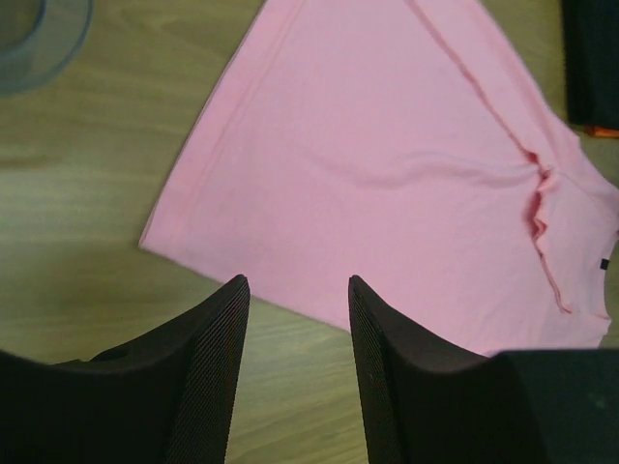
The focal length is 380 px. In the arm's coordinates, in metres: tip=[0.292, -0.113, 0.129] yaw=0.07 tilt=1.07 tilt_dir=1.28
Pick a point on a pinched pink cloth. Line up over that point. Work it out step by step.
Pinched pink cloth: pixel (379, 140)
Where the gripper would land: (208, 274)
Offset right in the image: about 0.144 m
Offset up in the image: about 0.112 m
Image right, in the arm's axes = (cos(yaw), sin(yaw)) = (cos(0.07), sin(0.07)) = (0.998, 0.070)
Image up, in the arm's axes = (-sin(yaw), cos(yaw)) = (-0.070, 0.998)
Move = offset right * image right + offset up * image up = 0.144 * (0.998, 0.070) + 0.112 * (-0.070, 0.998) = (0.136, 0.122) m
Goal = tip + move = (0.292, -0.113) + (0.136, 0.122) = (0.428, 0.009) m
Distance to move = sqrt(0.136^2 + 0.122^2) = 0.183 m
Lined up to begin with (within 0.02 m)? 0.183 >= 0.02, so no
